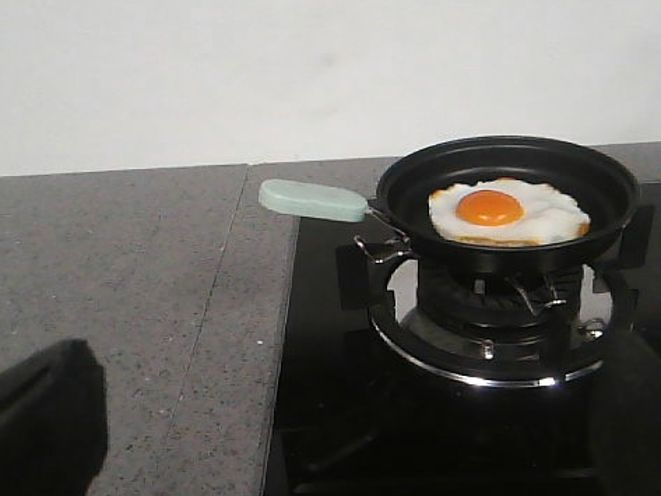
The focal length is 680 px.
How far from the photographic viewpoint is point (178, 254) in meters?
0.58

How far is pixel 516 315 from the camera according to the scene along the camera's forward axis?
0.41 meters

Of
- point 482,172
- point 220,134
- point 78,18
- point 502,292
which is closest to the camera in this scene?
point 502,292

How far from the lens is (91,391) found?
93 millimetres

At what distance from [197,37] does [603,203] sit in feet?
1.32

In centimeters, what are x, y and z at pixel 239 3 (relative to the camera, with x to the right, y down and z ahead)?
(-8.2, -22.3, 63.3)

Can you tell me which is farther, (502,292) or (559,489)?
(502,292)

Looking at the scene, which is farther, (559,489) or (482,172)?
(482,172)

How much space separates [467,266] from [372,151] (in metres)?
0.34

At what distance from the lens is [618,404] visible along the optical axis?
0.09 metres

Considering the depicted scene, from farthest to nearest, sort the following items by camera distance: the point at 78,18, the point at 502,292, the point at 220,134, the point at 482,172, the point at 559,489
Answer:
the point at 220,134 → the point at 78,18 → the point at 482,172 → the point at 502,292 → the point at 559,489

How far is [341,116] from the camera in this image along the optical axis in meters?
0.69

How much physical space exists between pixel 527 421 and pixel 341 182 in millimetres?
348

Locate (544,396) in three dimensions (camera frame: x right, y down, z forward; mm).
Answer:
(125, 87, 395)

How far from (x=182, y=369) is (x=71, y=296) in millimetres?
135

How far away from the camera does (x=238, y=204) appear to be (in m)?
0.64

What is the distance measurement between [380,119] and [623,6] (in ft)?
0.82

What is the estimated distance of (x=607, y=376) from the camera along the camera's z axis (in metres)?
0.10

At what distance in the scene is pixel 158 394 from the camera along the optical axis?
432mm

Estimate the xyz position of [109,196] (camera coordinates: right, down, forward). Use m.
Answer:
(-0.213, -0.050, 0.681)

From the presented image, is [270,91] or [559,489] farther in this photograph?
[270,91]

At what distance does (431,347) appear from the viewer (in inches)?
16.72

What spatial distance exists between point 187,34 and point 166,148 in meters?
0.12
